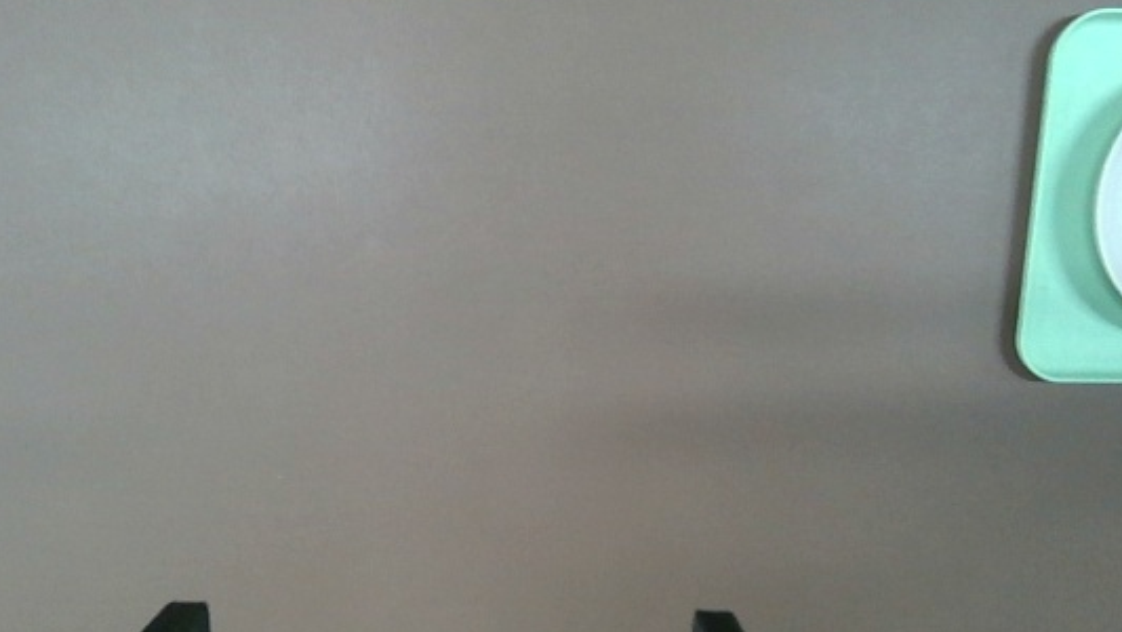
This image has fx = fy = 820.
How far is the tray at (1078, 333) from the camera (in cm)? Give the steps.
Actual size ≈ 26.7 cm
Opposite edges: (1093, 11), (1093, 382)
Size in pixels = 382 - 11 = 371 px
Distance = focal length × actual size / size in pixels = 820 × 26.7 / 371 = 59.0 cm
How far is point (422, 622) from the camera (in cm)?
64.9
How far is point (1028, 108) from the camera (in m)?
0.585
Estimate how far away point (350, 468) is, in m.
0.629
